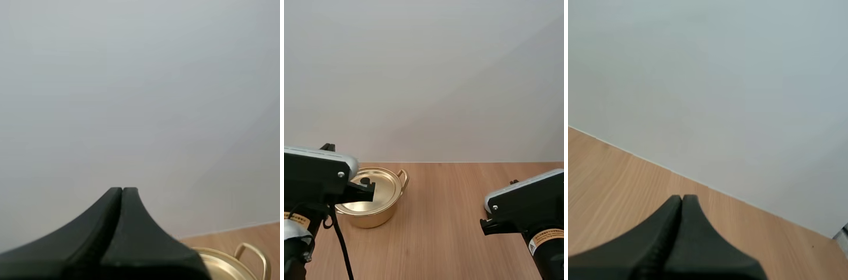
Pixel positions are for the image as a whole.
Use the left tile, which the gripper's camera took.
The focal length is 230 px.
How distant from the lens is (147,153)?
0.43 m

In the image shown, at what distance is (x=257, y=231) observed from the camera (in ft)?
1.41

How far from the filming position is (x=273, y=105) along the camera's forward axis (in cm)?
39.4

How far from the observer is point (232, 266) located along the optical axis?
0.29 meters

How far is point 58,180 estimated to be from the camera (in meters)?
0.45

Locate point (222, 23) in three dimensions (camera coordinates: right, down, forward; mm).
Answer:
(137, -192, 365)

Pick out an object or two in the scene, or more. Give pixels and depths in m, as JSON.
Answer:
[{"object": "wall", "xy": [132, 87], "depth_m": 0.397}]

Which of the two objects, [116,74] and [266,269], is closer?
[266,269]

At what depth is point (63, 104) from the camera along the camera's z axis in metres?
0.41

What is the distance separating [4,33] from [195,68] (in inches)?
12.84

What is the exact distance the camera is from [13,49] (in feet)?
1.28

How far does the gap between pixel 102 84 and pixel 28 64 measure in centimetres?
13.1

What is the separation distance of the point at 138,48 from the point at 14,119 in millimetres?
255

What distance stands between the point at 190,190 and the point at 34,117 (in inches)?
12.72

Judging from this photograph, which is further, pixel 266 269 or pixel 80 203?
pixel 80 203

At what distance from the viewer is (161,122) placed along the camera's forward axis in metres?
0.41

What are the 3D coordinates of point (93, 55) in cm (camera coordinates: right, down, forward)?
(-7.9, -14.4, 38.7)

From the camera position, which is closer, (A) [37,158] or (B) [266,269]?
(B) [266,269]
